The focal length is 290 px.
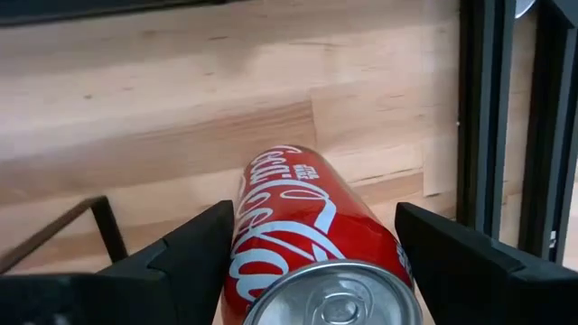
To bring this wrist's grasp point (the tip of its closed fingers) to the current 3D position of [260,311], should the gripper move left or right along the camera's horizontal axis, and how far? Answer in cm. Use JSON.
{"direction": "left", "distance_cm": 2.0}

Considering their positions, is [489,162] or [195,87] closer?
[195,87]

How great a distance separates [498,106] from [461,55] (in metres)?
0.039

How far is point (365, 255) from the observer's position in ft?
0.279

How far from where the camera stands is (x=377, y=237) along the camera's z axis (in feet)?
0.294

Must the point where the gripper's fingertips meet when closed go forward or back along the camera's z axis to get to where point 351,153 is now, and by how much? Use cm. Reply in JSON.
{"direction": "forward", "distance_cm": 8.8}

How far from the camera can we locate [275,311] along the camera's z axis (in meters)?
0.082

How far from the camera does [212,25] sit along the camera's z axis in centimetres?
16.5

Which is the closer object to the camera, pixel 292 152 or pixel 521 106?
pixel 292 152

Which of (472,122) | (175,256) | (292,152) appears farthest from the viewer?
(472,122)

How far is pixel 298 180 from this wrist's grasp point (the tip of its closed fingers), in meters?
0.020

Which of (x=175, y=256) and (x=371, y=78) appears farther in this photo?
(x=371, y=78)

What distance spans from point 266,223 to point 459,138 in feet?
0.555

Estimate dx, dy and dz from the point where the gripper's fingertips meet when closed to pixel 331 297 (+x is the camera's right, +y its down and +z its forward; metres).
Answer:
(0.000, 0.021, -0.025)

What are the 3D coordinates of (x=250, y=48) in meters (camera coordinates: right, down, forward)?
(-0.025, -0.067, 0.171)

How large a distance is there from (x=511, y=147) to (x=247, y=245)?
8.45 inches

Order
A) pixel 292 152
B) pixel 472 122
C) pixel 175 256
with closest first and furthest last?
pixel 175 256, pixel 292 152, pixel 472 122

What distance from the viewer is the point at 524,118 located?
0.679 ft

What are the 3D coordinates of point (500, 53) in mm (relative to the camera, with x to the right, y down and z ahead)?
(125, -66, 175)

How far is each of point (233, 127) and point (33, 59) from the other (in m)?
0.112

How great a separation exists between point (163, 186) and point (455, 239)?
16.7 centimetres

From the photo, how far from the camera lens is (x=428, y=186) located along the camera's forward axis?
0.211 m

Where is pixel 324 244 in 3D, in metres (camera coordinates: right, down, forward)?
(0.009, 0.024, 0.085)

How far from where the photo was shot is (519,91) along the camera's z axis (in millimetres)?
201

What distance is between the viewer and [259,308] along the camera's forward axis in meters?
0.079

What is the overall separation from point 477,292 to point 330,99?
139 mm

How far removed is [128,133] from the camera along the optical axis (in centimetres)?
17.4
